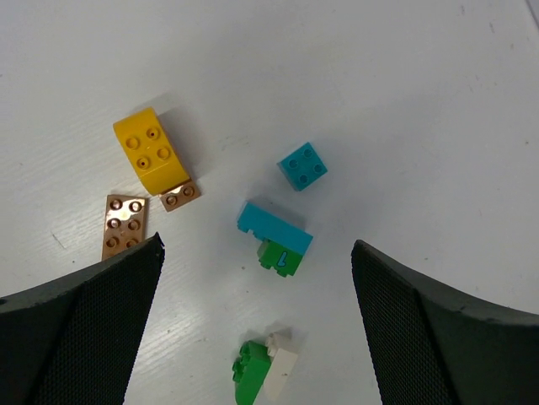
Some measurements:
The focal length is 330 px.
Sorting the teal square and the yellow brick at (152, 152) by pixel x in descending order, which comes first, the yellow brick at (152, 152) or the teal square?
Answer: the teal square
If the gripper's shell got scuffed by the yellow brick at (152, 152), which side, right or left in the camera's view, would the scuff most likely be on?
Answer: left
